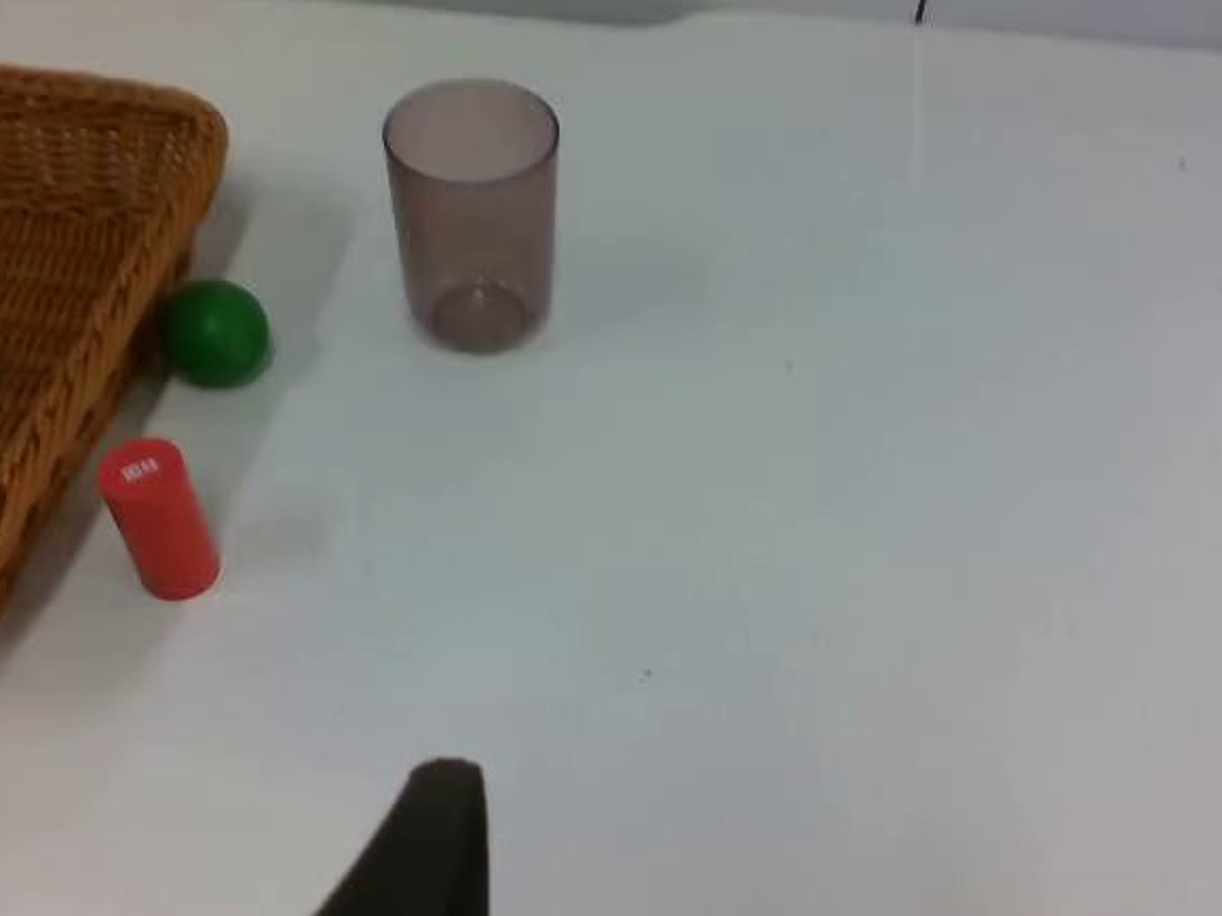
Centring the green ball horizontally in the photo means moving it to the right.
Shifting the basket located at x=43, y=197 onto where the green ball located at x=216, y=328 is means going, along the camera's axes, 4 inches right, 3 inches down and 3 inches back.
